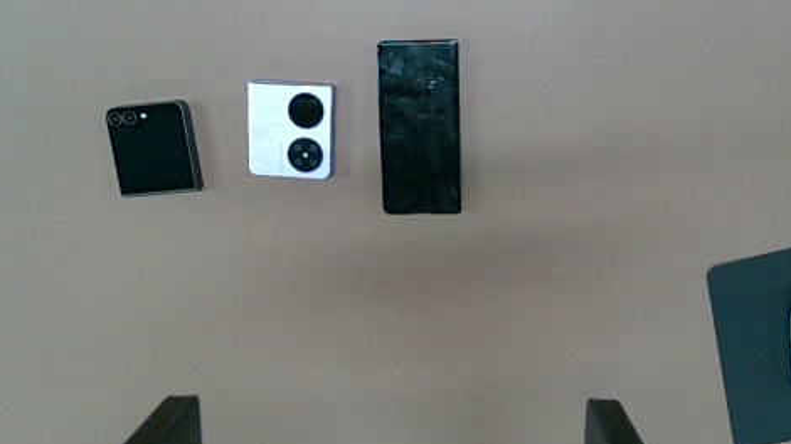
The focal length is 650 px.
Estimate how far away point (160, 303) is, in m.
0.635
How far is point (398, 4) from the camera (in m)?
0.568
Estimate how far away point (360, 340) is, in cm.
64.0
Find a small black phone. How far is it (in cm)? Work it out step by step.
Pixel: (418, 71)
Edge pixels: (417, 41), (421, 213)
Span in the image = sqrt((421 - 417)^2 + (213 - 41)^2) = 172 px
Real span ≈ 15.3 cm
Distance = focal length * real span / span in the image = 650 * 15.3 / 172 = 57.8 cm
